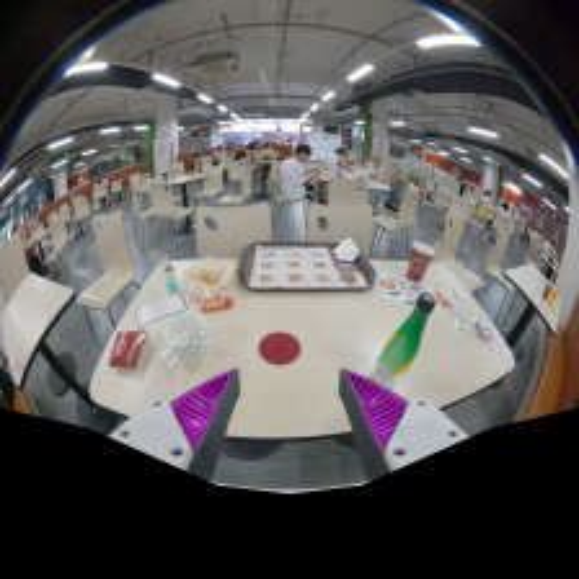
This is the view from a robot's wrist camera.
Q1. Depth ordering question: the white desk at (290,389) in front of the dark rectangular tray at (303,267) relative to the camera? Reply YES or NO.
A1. YES

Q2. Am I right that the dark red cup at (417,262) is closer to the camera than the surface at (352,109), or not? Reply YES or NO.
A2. YES

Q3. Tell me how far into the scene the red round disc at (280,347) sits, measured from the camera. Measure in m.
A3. approximately 0.475 meters

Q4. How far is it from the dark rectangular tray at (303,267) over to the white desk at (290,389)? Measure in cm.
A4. approximately 42.2 centimeters

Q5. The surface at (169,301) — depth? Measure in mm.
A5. approximately 578 millimeters

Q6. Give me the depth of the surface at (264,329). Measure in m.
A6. approximately 0.519 meters

